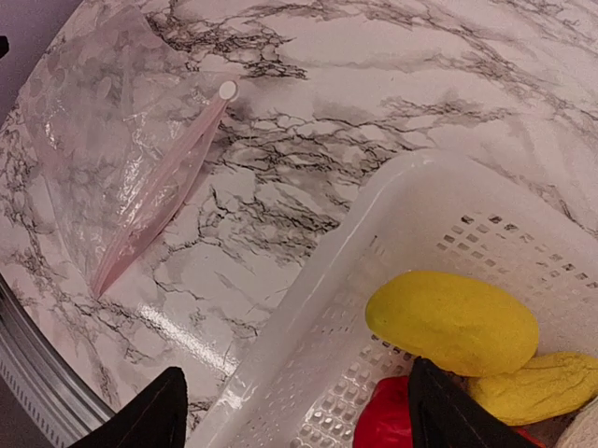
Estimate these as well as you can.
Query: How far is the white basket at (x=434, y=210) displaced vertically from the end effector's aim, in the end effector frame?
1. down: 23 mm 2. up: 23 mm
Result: 2. up: 23 mm
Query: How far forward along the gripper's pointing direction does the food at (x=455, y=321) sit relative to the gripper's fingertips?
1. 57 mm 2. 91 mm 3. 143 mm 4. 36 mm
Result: 1. 57 mm
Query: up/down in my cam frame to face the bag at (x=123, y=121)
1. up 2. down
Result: 1. up
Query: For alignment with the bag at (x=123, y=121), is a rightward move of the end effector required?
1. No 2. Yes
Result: 1. No
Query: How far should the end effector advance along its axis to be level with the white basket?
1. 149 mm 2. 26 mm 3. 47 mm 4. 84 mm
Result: 4. 84 mm
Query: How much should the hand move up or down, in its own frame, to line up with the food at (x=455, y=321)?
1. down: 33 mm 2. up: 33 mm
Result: 1. down: 33 mm
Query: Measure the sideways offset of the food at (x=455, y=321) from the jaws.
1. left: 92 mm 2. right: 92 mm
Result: 2. right: 92 mm
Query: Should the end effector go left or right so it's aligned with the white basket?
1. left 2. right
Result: 2. right
